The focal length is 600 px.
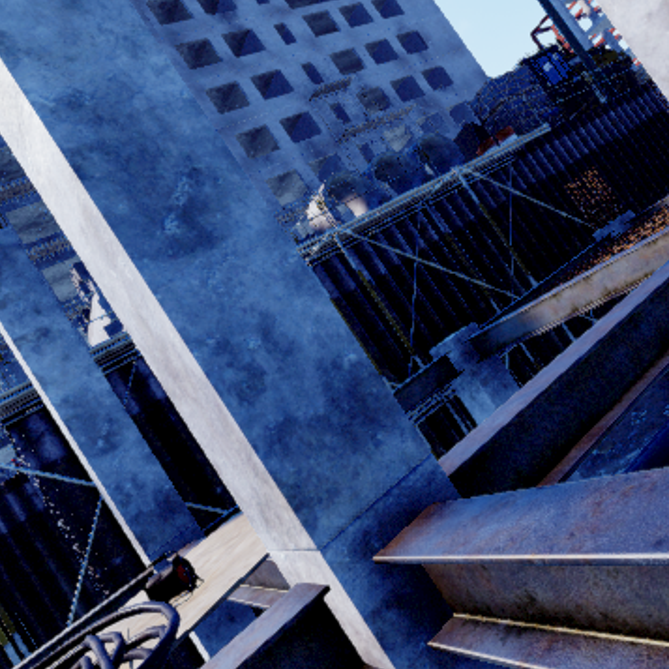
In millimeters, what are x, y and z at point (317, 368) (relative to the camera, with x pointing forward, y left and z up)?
(2335, 61, -128)

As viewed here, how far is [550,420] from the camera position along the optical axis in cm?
305

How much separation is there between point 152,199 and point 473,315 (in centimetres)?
1341

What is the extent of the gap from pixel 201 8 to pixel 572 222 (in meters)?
39.1

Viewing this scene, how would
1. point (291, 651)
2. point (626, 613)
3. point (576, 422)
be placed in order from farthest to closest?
point (576, 422) → point (291, 651) → point (626, 613)

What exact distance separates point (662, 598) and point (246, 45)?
2130 inches

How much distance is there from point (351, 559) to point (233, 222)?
136cm

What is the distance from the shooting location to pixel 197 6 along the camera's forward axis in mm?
45417

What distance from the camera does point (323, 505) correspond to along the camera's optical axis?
2169mm

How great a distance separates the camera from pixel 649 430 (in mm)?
11008

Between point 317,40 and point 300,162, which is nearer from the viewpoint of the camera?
point 300,162

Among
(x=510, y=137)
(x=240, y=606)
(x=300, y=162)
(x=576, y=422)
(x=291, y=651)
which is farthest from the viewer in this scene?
(x=300, y=162)

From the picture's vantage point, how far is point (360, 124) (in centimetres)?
4561

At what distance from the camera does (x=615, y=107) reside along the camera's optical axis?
20.6 metres

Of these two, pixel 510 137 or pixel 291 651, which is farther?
pixel 510 137

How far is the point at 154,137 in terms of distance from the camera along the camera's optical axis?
238cm

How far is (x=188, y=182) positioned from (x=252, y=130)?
4429 centimetres

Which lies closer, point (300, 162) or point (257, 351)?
point (257, 351)

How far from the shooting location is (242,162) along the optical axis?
42457 millimetres

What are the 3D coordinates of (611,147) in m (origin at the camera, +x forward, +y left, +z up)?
(19.81, -9.35, 6.32)

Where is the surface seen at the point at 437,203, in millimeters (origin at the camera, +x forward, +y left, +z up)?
(15935, -2787, 3531)

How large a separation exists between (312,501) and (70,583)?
57.6ft

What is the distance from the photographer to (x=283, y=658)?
221 cm
